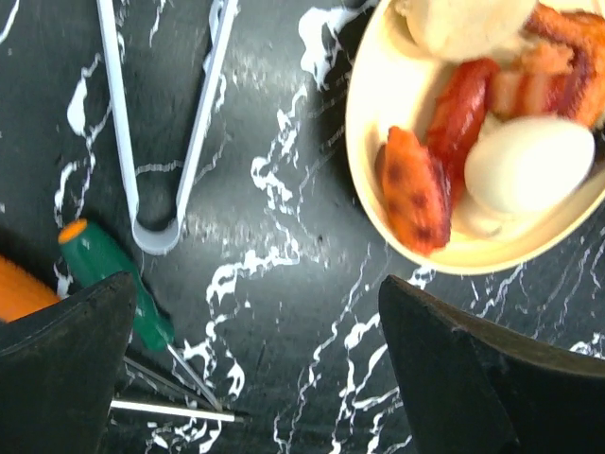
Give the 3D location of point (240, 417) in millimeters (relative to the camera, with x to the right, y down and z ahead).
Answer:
(-44, 135, 285)

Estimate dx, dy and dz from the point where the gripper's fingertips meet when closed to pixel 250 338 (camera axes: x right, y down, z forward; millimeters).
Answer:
(-18, 55, 120)

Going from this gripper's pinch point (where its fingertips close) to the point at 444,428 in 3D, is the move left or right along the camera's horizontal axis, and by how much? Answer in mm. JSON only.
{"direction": "right", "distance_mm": 50}

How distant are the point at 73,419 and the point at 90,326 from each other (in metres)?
0.023

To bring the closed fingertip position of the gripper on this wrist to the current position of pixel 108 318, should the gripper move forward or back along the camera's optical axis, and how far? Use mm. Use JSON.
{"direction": "back", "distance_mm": 32}

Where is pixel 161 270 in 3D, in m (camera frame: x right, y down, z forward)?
(-0.084, 0.025, 0.234)

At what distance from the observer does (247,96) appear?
0.218m

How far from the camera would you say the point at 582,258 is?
0.339 meters

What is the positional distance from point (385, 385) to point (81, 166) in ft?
0.862

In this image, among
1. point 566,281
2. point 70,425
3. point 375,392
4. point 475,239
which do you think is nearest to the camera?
point 70,425

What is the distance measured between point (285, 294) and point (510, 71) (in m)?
0.180

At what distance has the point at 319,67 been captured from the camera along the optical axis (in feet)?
0.739

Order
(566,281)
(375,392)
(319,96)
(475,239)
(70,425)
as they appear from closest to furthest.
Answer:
1. (70,425)
2. (319,96)
3. (475,239)
4. (375,392)
5. (566,281)

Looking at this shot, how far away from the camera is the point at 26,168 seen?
19.4 cm

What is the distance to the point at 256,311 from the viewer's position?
264mm

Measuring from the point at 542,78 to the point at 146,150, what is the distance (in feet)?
0.653

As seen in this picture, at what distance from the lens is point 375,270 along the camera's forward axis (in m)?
0.282

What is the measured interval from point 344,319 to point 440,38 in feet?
0.590

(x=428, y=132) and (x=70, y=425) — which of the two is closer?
(x=70, y=425)

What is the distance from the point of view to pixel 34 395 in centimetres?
7.8

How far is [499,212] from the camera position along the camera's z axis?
0.226 meters

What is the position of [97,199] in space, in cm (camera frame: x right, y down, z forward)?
(-11.0, -1.5, 21.0)

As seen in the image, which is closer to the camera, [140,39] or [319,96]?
[140,39]

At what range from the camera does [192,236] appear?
234mm

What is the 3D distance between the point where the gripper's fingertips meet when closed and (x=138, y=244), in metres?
0.102

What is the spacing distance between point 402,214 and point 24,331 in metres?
0.194

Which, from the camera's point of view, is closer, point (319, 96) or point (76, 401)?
point (76, 401)
